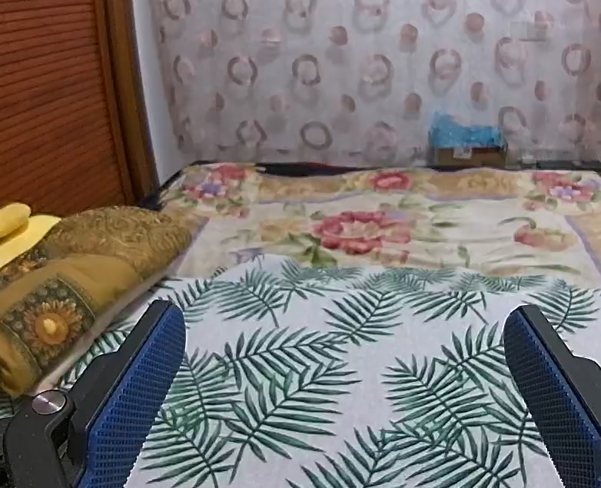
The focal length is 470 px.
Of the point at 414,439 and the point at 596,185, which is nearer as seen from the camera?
the point at 414,439

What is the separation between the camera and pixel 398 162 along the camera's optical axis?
2169 mm

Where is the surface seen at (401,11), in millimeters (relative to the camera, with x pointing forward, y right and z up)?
(1858, 434, 1013)

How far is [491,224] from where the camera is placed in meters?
1.16

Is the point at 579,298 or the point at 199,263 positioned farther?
the point at 199,263

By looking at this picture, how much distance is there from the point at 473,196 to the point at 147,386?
133.9cm

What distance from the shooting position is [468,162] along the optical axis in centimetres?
183.0

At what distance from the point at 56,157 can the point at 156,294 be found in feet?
2.67

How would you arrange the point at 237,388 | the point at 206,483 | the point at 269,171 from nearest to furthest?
the point at 206,483, the point at 237,388, the point at 269,171

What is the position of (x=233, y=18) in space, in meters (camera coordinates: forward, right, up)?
(2.031, -0.335, 1.048)

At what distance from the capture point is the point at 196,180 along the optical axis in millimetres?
1524

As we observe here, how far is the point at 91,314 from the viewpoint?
1.454ft

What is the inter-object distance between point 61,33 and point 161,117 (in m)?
1.28

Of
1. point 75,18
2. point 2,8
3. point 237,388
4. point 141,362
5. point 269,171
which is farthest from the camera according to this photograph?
point 269,171

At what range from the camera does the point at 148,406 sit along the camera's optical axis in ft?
0.32

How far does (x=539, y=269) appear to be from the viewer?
94.1 centimetres

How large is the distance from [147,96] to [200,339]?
2124mm

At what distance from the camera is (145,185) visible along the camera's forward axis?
1.58 meters

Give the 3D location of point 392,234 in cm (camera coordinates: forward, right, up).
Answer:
(118.1, 23.1, 2.2)

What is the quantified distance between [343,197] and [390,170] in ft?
0.73

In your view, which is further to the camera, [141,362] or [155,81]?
[155,81]

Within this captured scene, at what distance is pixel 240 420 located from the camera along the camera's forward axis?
360mm

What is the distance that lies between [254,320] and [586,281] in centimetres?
75.7
